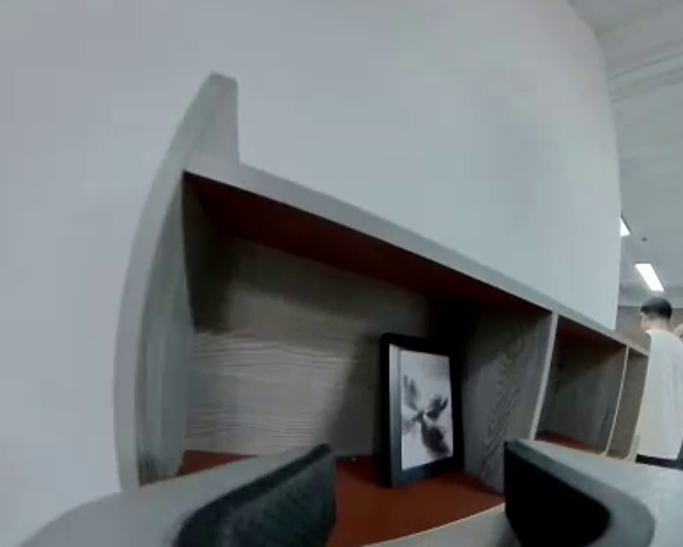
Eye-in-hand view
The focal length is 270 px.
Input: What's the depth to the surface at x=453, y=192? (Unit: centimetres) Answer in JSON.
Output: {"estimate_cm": 34}
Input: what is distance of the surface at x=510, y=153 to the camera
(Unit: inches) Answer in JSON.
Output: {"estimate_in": 15}
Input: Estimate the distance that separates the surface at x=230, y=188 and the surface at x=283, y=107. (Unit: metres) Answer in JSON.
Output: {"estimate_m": 0.19}
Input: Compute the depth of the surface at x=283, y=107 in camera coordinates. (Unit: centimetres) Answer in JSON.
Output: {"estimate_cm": 28}
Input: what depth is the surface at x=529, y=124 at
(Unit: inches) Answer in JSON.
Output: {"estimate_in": 16}
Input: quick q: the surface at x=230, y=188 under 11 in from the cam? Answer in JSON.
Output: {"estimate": true}
